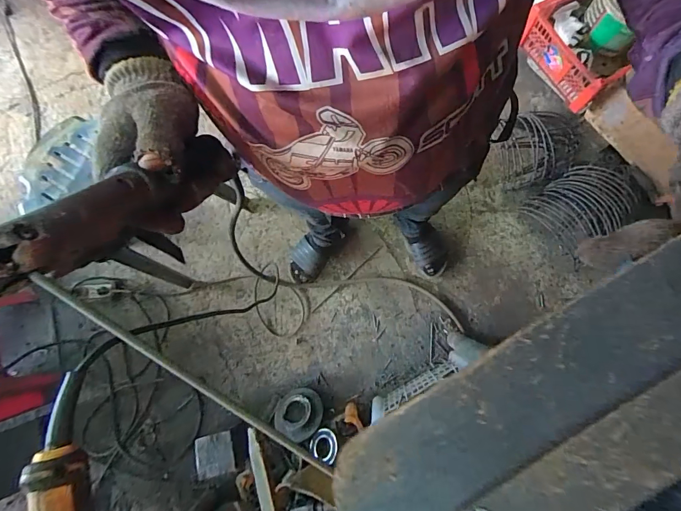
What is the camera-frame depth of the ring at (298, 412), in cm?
108.0
